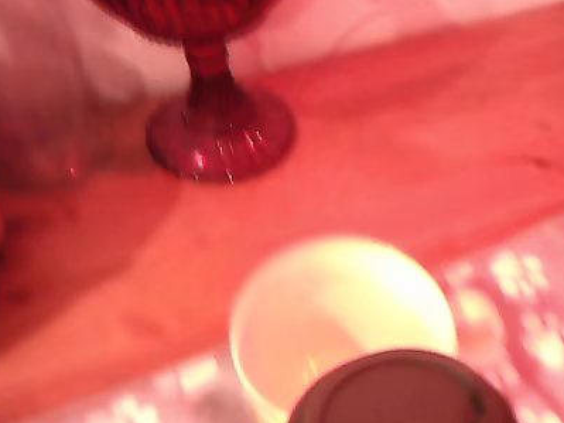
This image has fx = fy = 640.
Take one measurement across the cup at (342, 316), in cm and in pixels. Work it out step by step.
Physical size ≈ 8.0 cm
Edge pixels: (238, 372), (425, 272)
Size in the image = √((425 − 238)² + (372 − 272)²) = 212 px
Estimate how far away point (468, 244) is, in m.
0.36
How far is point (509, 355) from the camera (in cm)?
31.5
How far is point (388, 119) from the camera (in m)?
0.42
